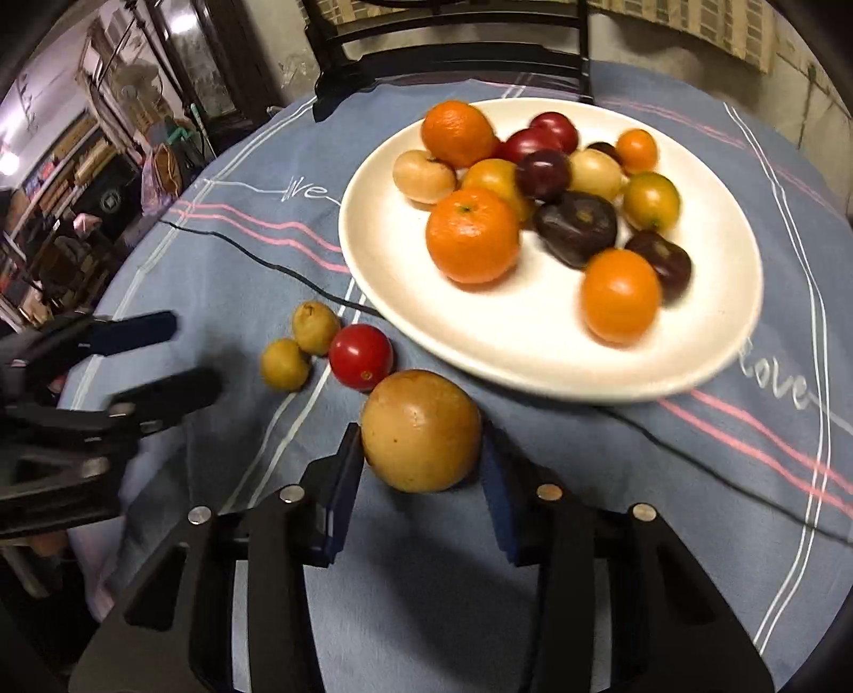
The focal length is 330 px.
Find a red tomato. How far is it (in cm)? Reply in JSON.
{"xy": [361, 356], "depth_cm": 14.1}
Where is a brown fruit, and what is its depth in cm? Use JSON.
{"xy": [421, 429], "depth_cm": 10.1}
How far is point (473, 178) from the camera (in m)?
0.159
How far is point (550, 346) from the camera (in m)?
0.140
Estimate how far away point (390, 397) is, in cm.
10.9
